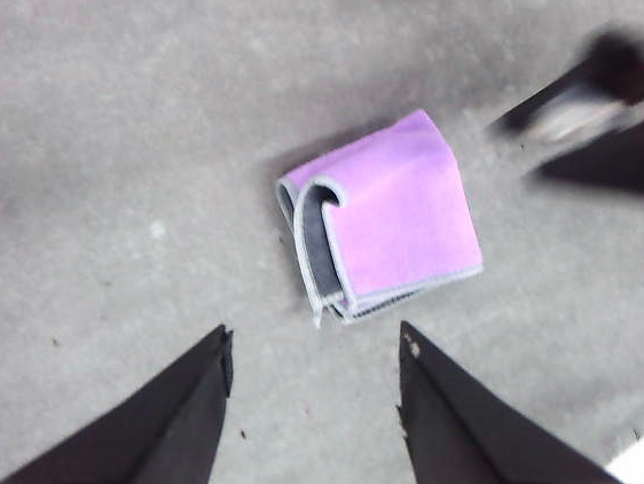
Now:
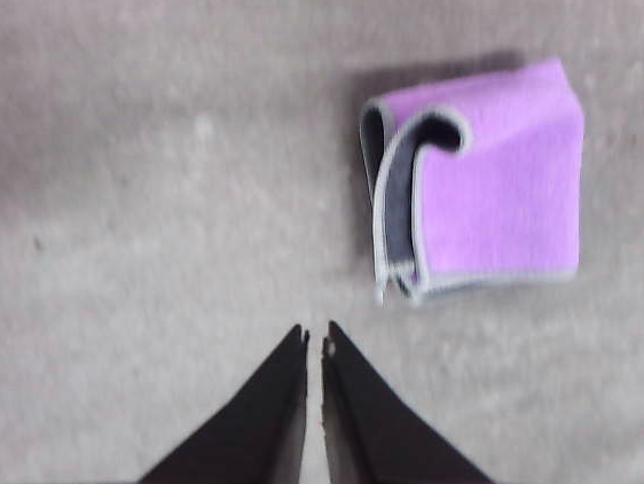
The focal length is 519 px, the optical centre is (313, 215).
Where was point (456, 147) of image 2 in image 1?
[338, 202]
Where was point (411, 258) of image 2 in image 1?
[339, 288]
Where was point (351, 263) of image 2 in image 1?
[295, 302]
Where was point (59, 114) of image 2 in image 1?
[53, 248]
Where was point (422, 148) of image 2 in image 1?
[324, 205]
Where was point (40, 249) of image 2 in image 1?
[58, 345]
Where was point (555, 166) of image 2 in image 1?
[439, 191]
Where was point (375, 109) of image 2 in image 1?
[282, 185]
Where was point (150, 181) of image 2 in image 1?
[127, 279]
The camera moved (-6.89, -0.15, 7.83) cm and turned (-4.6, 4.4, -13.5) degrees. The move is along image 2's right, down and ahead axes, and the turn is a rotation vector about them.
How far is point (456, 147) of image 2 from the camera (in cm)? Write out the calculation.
Match in image 1: (338, 202)
Lens distortion: small
Corrected for the turn = (338, 202) rotated by (4.6, -4.4, 13.5) degrees = (306, 162)
Parallax in x = 306 - 456 = -150 px
Pixels from centre = 306 - 313 = -7 px
Depth = (focal length · move right - pixels from centre · move ahead) / parallax = (519 · (-6.89) - (-7) · 7.83) / (-150) = (-3575.91 - (-54.81)) / (-150) = -3521.1 / (-150) = 23.5 cm
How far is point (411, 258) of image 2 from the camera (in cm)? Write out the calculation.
Match in image 1: (339, 288)
Lens distortion: small
Corrected for the turn = (339, 288) rotated by (4.6, -4.4, 13.5) degrees = (287, 246)
Parallax in x = 287 - 411 = -124 px
Pixels from centre = 287 - 313 = -26 px
Depth = (focal length · move right - pixels from centre · move ahead) / parallax = (519 · (-6.89) - (-26) · 7.83) / (-124) = (-3575.91 - (-203.58)) / (-124) = -3372.33 / (-124) = 27.2 cm
